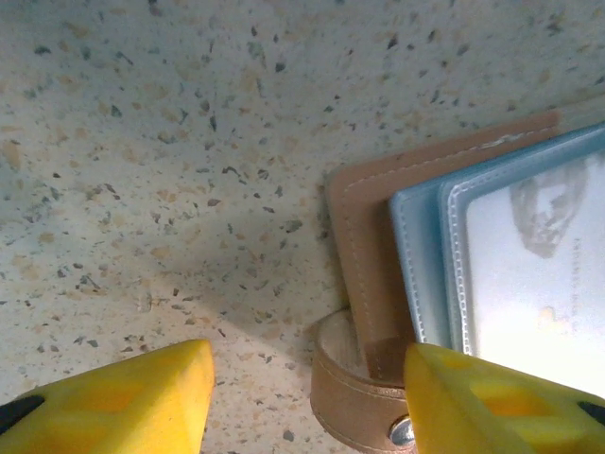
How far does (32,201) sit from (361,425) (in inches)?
3.74

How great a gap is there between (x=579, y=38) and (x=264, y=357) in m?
0.115

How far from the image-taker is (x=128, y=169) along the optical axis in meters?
0.084

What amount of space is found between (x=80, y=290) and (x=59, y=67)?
0.172ft

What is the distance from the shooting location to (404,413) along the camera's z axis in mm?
91

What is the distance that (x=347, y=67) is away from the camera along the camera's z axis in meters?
0.083

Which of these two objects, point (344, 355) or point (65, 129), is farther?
point (344, 355)

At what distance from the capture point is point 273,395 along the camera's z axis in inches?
4.45

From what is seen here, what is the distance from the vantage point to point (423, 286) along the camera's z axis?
8.2 cm

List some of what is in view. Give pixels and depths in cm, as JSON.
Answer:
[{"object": "strap", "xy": [354, 402], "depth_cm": 8.9}, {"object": "table", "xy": [189, 142], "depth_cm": 8.4}]

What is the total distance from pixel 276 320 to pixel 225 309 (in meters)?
0.015

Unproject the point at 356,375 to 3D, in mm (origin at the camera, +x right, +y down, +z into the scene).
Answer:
(13, 37, 90)

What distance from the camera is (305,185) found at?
91mm

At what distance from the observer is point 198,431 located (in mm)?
85

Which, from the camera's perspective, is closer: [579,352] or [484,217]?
[484,217]

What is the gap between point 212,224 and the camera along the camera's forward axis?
0.091 meters

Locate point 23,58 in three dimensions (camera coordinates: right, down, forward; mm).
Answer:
(-57, -34, 74)
